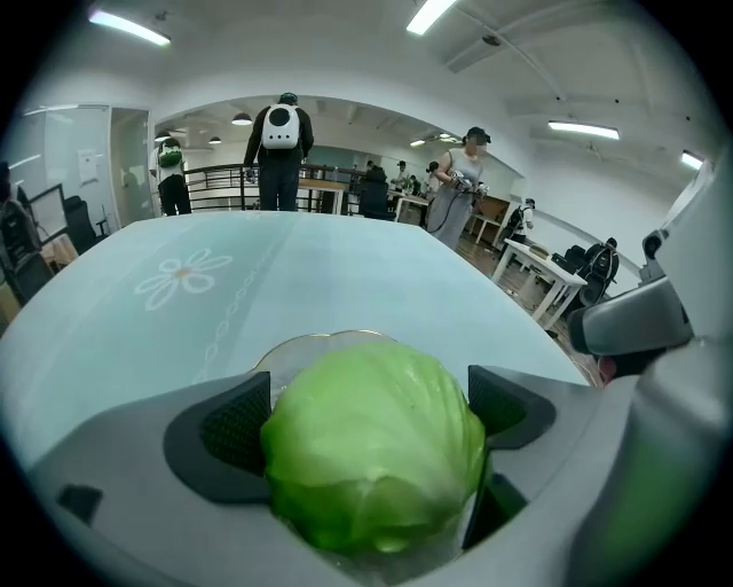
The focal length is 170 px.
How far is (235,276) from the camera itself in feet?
0.658

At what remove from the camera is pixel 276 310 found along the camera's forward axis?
172 millimetres

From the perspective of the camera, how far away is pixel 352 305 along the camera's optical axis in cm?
20.0

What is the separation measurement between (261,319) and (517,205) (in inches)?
203.61

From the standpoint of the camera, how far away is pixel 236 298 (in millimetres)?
171

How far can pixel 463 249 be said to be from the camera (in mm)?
3232

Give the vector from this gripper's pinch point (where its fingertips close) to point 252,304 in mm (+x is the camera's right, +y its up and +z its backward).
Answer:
(-135, 39, -61)

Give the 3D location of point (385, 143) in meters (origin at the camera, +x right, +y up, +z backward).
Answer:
(0.574, 4.808, -4.633)

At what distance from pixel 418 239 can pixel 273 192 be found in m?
1.429

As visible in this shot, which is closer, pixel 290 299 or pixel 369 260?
pixel 290 299

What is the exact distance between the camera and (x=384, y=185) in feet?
7.746

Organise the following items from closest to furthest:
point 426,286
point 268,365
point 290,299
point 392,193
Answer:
point 268,365 → point 290,299 → point 426,286 → point 392,193

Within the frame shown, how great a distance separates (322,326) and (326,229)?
0.307 metres

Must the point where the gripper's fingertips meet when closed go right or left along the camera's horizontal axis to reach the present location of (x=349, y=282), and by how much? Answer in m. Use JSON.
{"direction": "left", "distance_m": 0.033}

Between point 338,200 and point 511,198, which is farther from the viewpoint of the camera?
point 511,198

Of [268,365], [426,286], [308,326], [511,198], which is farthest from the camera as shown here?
[511,198]

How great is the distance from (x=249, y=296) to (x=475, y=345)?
27.0 centimetres

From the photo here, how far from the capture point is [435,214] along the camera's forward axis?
178.4cm

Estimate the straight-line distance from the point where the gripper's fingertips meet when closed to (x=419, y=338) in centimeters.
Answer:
8.1

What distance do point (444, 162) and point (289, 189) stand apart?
5.019ft

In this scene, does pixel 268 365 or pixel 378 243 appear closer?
pixel 268 365

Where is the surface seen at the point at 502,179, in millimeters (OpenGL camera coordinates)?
(3327, 2776, -3206)

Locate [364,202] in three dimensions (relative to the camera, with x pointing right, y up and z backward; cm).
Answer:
(-4.2, 127.3, -231.8)

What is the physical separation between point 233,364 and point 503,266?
5.497 ft

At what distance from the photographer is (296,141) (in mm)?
1067

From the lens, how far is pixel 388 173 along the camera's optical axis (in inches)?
203.26
